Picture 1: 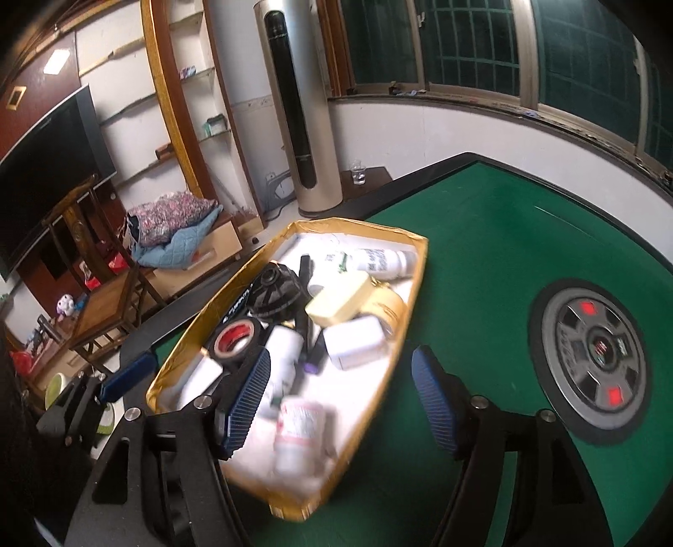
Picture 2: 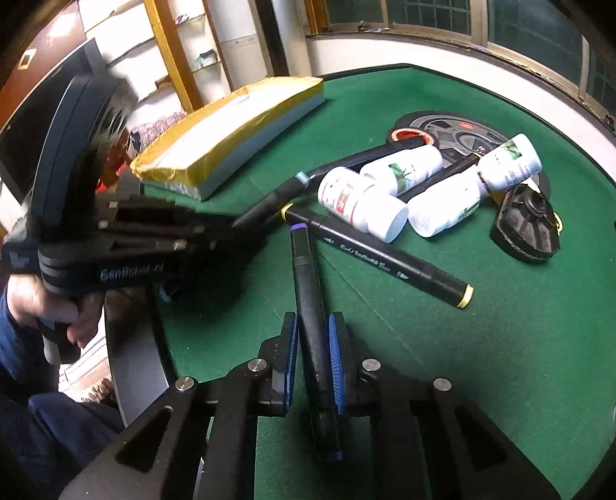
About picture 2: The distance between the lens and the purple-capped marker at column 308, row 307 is 5 inches.
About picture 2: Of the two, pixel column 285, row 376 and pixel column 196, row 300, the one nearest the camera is pixel column 285, row 376.
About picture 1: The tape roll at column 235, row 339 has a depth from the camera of 9 inches.
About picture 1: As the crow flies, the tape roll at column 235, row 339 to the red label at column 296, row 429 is 4 inches.
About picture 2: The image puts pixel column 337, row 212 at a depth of 6 inches.
